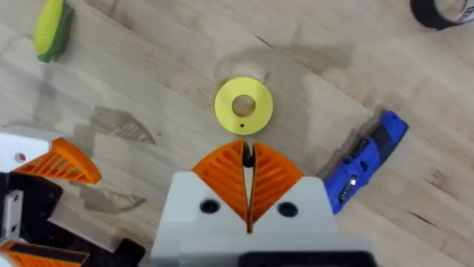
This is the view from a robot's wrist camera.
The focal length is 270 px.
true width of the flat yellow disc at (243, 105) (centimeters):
8.7
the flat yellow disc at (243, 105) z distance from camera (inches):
16.7
